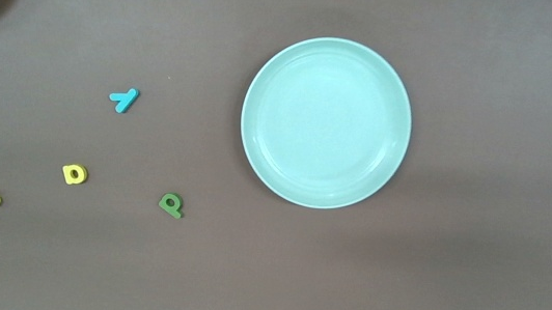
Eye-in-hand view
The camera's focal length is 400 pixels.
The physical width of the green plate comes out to 199 mm.
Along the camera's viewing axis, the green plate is 489 mm out.
